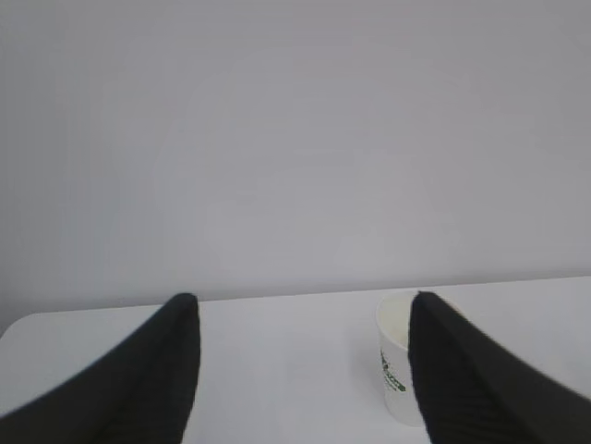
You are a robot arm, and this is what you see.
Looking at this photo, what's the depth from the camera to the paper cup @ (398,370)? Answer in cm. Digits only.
41.8

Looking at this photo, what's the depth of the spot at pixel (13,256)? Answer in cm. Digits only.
61.0

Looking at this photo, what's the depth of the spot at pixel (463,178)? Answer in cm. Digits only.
57.3

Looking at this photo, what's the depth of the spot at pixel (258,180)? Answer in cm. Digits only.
56.4

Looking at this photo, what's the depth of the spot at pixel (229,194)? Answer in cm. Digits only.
57.4

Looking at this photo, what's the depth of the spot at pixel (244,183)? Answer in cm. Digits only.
56.6

